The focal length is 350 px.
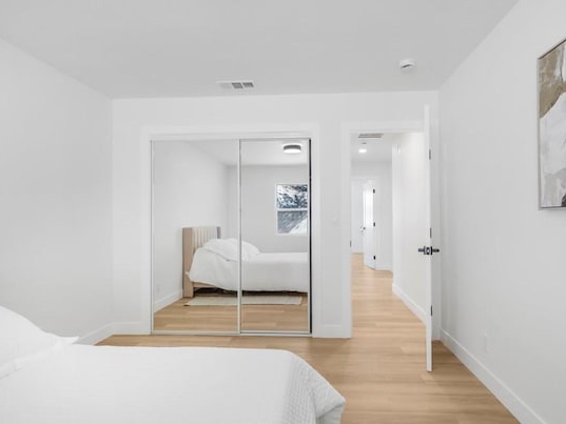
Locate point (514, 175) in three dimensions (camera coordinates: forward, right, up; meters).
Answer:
(2.07, 1.42, 0.23)

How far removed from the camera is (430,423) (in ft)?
6.62

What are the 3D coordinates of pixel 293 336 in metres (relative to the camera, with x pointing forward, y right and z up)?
(3.61, 0.11, -1.30)

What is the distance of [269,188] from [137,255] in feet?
5.19

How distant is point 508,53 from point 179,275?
3.48 m

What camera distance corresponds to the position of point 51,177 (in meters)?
2.95

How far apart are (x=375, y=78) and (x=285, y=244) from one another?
188 cm

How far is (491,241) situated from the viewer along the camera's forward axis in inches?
92.9

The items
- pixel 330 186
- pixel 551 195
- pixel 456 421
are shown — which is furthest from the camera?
pixel 330 186

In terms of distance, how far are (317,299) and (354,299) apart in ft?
5.90

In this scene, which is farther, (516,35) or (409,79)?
(409,79)

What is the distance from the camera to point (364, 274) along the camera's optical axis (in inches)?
294

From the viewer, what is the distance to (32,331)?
142cm

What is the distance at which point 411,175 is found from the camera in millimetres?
4551

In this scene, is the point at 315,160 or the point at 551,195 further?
the point at 315,160

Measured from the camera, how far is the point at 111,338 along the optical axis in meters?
3.67

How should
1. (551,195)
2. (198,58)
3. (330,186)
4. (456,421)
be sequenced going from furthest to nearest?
1. (330,186)
2. (198,58)
3. (456,421)
4. (551,195)

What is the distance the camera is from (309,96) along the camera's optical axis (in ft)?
11.9

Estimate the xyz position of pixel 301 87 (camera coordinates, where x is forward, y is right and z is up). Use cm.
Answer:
(343, 19, 122)

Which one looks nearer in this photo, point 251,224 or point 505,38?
point 505,38

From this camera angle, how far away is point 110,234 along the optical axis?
3.79m

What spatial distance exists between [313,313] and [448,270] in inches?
54.9

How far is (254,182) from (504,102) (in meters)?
2.37
